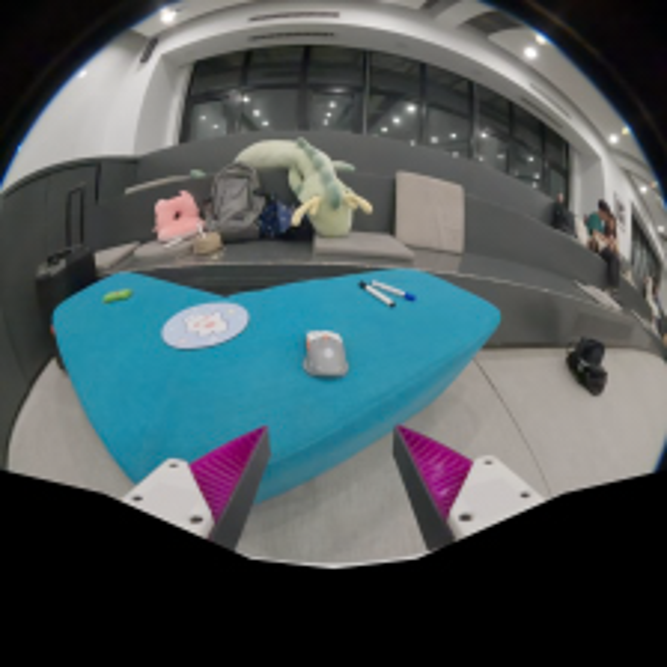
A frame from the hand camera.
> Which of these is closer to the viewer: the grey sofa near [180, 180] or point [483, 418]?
point [483, 418]
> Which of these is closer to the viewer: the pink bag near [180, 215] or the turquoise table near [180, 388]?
turquoise table
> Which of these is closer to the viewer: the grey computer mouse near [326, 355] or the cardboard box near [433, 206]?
grey computer mouse
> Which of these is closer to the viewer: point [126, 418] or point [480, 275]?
point [126, 418]
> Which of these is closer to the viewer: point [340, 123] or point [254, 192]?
point [254, 192]
